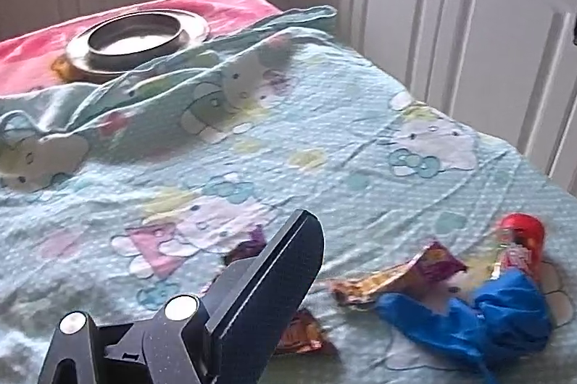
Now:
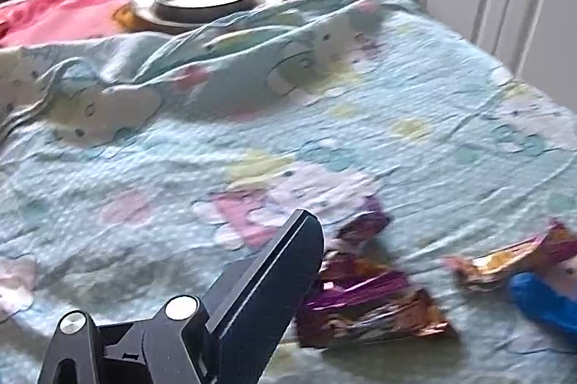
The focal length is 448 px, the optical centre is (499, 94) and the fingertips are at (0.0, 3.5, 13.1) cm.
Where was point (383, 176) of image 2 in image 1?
[278, 206]
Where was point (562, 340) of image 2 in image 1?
[439, 358]
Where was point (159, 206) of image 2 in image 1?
[85, 242]
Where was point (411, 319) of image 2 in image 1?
[292, 337]
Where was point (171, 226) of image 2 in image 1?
[94, 259]
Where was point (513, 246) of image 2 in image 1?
[395, 267]
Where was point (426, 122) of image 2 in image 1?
[324, 151]
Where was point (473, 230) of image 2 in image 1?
[358, 253]
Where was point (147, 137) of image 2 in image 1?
[77, 180]
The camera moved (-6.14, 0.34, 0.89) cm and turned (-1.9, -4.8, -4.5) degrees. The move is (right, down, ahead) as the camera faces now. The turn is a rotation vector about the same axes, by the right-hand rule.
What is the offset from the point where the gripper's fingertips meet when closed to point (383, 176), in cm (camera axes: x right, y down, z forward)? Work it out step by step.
In image 1: (278, 206)
Lens distortion: too large to triangulate
Depth ≈ 29.4 cm
Right of the camera ≈ -7.9 cm
Down from the camera ≈ 5.6 cm
Offset = (right, down, depth) - fingertips = (-7.9, 5.6, 29.4) - (0.0, 3.5, 13.1) = (-7.9, 2.1, 16.3) cm
Between the fingers? no
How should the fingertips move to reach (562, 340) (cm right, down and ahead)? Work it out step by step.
In image 1: (439, 358)
Lens distortion: too large to triangulate
Depth ≈ 21.9 cm
Right of the camera ≈ 3.5 cm
Down from the camera ≈ 13.6 cm
Offset = (right, down, depth) - fingertips = (3.5, 13.6, 21.9) - (0.0, 3.5, 13.1) = (3.5, 10.1, 8.8) cm
Between the fingers? no
